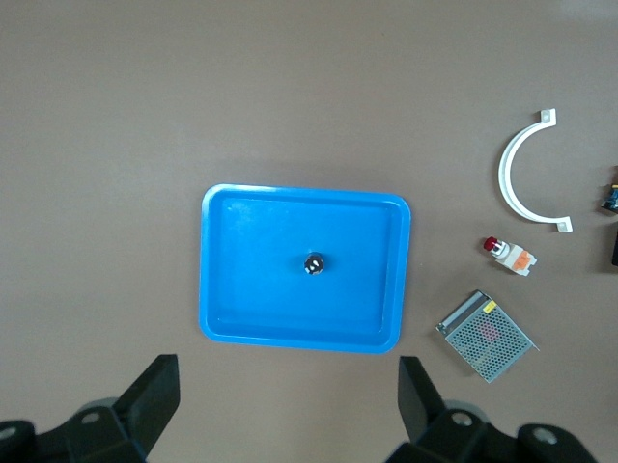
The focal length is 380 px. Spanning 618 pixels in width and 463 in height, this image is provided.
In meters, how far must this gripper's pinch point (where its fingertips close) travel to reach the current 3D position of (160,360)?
0.05

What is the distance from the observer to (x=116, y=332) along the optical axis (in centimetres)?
65.5

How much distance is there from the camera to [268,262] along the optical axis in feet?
2.08

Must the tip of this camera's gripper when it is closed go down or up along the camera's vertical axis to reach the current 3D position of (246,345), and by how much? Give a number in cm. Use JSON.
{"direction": "down", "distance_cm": 13.1}

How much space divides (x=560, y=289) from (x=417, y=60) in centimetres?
45.4

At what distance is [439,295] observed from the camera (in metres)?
0.64

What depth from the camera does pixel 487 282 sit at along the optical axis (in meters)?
0.63

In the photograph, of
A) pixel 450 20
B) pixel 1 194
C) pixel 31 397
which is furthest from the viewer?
pixel 31 397

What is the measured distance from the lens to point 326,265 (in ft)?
2.08

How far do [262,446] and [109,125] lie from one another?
0.62m

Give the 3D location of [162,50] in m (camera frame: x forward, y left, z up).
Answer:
(0.599, 0.241, 0.299)

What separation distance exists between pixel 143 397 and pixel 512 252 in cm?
61.0

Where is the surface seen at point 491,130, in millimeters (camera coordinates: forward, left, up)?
(605, -293, 171)

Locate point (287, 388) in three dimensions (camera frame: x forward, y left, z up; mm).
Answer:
(661, 44, -271)

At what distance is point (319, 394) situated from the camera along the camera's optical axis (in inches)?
26.04

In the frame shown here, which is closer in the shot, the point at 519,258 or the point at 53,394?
the point at 519,258

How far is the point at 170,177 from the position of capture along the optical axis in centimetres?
62.2

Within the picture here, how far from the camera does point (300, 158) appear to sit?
616mm

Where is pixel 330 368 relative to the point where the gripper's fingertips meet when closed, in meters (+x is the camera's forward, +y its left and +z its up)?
(0.492, -0.043, -0.172)

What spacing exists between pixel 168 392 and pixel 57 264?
0.63 meters

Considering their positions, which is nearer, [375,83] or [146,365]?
[375,83]

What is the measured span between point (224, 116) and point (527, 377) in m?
0.69

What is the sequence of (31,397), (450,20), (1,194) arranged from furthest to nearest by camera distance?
(31,397), (1,194), (450,20)

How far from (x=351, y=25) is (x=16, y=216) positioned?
64.3 centimetres

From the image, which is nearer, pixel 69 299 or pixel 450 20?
pixel 450 20

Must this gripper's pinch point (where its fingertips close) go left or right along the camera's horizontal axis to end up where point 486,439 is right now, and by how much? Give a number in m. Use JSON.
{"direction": "right", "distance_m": 0.057}

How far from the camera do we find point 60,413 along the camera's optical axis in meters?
0.67
